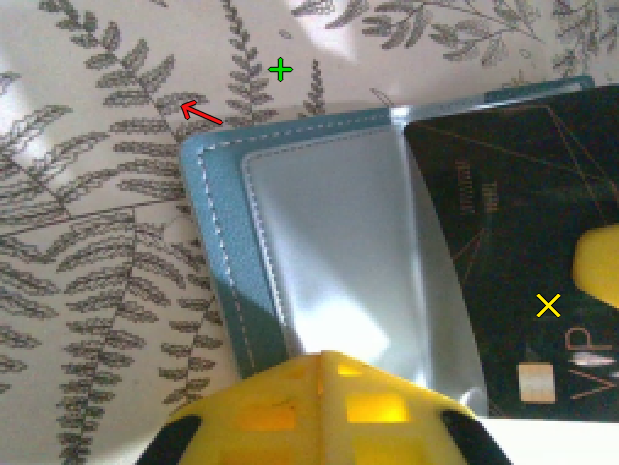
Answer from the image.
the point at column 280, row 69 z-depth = 0.097 m
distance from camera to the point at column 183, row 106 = 0.085 m
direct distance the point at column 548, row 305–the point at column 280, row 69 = 0.093 m
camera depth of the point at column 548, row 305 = 0.098 m
